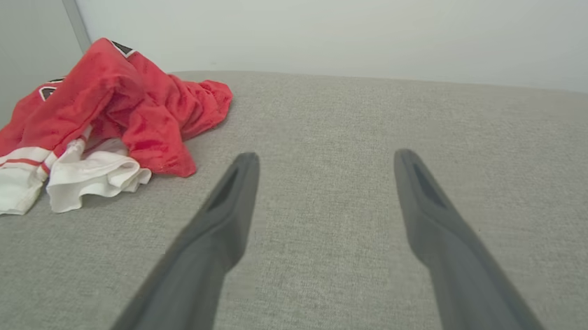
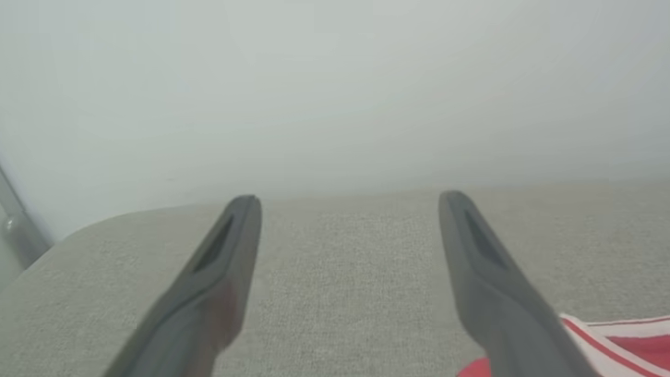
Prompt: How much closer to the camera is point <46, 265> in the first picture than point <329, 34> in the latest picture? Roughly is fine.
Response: 12 inches

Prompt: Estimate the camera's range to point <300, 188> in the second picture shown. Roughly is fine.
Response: 27 inches

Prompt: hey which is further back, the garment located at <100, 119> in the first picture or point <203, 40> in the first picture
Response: Point <203, 40> in the first picture

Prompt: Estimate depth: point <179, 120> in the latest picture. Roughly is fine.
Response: 26 inches

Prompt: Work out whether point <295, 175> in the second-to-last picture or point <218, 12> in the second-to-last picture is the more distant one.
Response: Point <218, 12> in the second-to-last picture

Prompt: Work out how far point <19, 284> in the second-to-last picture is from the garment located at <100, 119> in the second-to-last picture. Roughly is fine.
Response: 5 inches

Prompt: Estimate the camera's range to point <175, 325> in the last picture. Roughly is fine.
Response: 3 inches

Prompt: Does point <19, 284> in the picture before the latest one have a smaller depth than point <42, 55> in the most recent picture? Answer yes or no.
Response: Yes

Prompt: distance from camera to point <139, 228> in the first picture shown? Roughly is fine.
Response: 11 inches

